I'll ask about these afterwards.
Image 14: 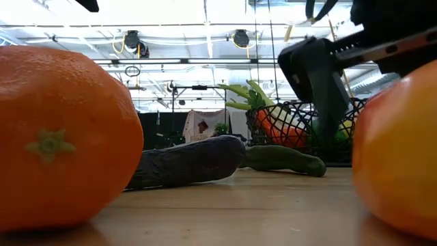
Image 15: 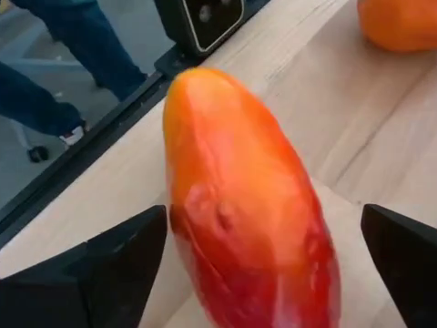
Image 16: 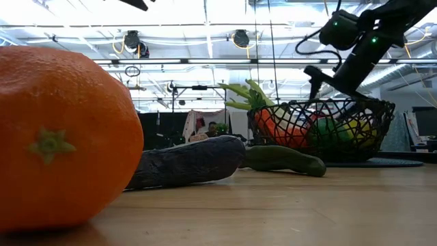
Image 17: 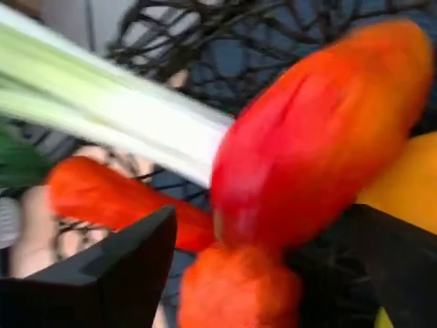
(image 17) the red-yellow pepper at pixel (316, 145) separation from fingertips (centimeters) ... 3.4
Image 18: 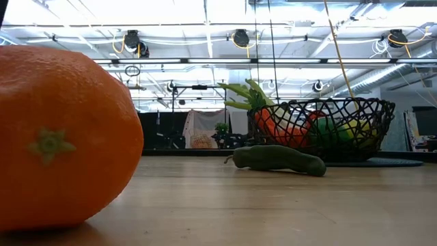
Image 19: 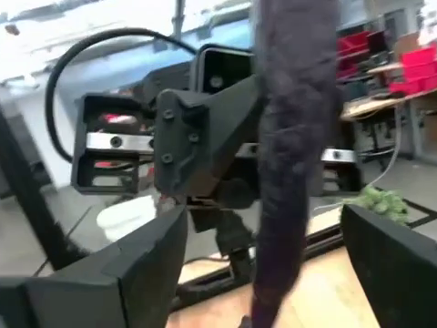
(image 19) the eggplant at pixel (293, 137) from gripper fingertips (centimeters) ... 3.1
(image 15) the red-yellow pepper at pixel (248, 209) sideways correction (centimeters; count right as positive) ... -0.6
